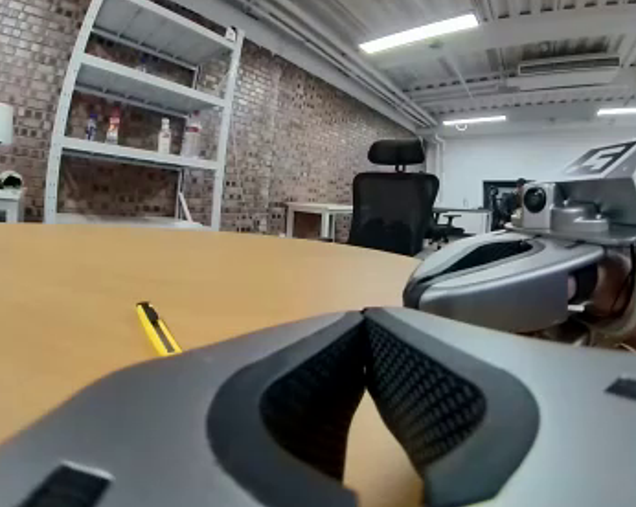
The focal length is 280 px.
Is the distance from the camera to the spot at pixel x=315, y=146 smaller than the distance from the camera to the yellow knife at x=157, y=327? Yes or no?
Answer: No
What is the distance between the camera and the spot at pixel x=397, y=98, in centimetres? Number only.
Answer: 380.9
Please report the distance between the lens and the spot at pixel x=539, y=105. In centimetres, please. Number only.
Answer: 340.4
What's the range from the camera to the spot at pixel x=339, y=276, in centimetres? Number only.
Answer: 41.1
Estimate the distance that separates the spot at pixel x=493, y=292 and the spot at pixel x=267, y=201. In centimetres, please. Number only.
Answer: 287.5
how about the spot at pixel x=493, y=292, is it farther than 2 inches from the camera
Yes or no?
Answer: Yes
